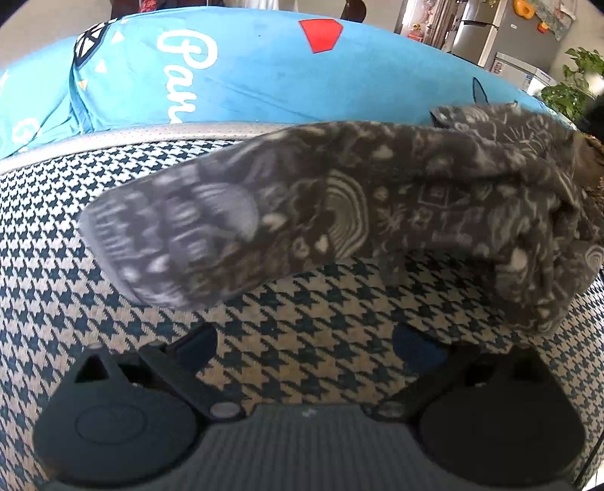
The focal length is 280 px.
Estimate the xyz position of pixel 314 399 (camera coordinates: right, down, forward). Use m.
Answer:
(0.004, 0.085, 0.158)

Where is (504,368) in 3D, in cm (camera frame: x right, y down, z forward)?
(6.0, 3.3, 6.5)

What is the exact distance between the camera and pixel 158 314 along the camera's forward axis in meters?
0.17

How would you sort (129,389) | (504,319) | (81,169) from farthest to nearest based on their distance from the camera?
1. (81,169)
2. (504,319)
3. (129,389)

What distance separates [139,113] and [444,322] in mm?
414

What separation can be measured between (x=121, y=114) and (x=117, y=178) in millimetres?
120

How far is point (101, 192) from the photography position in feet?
0.73

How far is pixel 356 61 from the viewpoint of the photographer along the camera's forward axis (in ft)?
0.98

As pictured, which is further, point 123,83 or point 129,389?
point 123,83

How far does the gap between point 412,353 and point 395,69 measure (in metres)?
0.37

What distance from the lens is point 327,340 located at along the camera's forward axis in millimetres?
184

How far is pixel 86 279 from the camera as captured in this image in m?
0.17

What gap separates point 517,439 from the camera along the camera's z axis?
1.50 inches

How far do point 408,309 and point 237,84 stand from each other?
1.043 feet

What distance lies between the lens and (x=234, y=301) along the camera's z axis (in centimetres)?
19.0

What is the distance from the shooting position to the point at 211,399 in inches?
2.41

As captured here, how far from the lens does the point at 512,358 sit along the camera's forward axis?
0.227 feet

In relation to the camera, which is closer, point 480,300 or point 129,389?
point 129,389

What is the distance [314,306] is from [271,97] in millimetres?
269

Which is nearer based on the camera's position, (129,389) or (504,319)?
(129,389)

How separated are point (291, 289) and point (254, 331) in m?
0.04

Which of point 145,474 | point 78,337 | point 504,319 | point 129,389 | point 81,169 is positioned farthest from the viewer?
point 81,169

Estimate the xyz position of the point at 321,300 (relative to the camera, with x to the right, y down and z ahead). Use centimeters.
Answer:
(1.0, 2.9, 20.3)
